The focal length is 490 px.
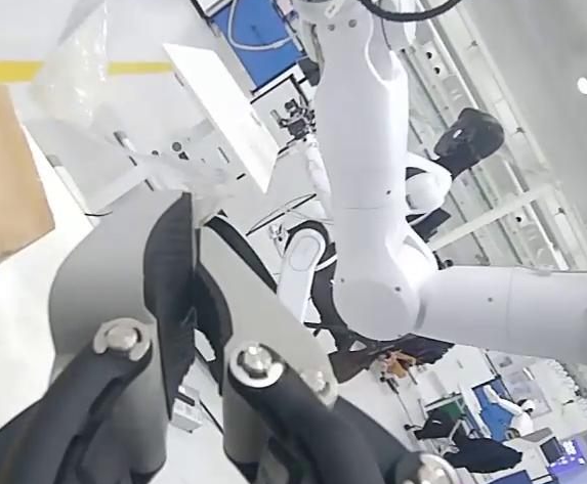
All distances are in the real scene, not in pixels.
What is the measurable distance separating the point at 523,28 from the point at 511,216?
250.1 cm

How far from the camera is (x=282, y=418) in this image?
0.271 feet

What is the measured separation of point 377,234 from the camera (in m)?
0.55

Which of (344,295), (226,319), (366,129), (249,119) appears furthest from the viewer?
(249,119)

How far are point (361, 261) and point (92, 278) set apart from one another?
1.584 feet

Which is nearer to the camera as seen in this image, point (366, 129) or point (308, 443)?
point (308, 443)

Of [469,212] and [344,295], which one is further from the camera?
[469,212]

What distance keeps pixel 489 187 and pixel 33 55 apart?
262.33 inches

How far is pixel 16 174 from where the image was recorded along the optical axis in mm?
327

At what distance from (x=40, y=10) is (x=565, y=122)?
269.97 inches

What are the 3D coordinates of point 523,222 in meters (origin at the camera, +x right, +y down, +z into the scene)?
(3.127, -0.273, 7.441)

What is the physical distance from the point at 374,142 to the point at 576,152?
7.71 m

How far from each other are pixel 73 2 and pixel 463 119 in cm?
235.2

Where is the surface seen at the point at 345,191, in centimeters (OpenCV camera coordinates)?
(5.4, -5.3, 54.1)

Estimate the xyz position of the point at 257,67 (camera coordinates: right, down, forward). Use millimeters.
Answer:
(-491, -2494, 6952)

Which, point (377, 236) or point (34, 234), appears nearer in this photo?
point (34, 234)

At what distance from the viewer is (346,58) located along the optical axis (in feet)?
1.56

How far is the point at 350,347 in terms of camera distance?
300.7cm

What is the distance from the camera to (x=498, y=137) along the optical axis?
6.218 feet

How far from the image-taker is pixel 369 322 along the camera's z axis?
1.949ft

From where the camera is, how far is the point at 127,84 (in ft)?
9.62

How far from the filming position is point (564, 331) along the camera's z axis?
49.1cm

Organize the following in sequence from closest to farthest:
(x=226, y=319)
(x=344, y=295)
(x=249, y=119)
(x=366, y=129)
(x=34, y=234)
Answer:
(x=226, y=319) < (x=34, y=234) < (x=366, y=129) < (x=344, y=295) < (x=249, y=119)
